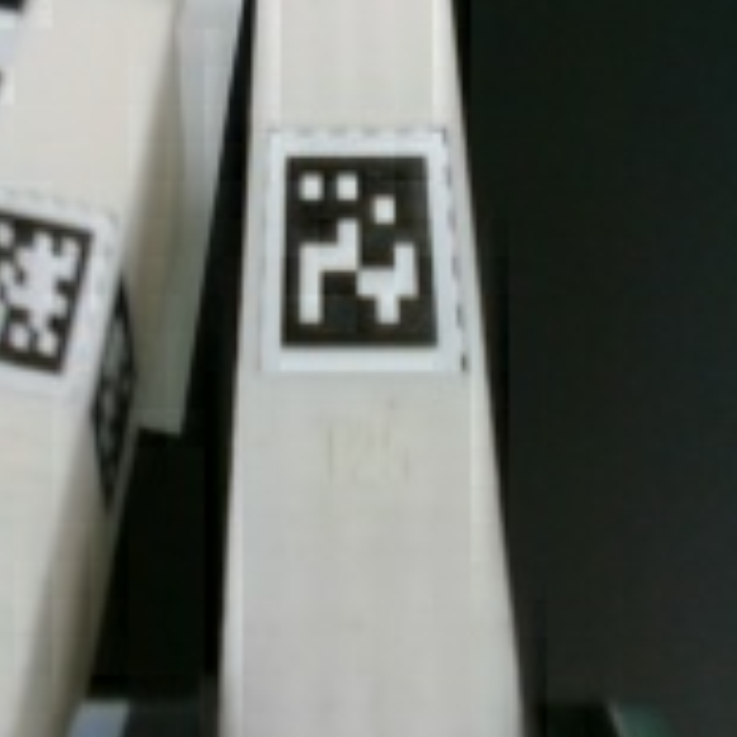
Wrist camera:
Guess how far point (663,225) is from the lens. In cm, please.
I'd say 19.9cm.

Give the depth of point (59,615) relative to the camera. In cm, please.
It's about 12.0cm away.

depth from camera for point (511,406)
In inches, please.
Roughly 6.8in.

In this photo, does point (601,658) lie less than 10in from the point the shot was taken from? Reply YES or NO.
YES

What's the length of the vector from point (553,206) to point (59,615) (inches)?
5.2in

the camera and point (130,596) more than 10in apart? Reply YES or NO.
NO

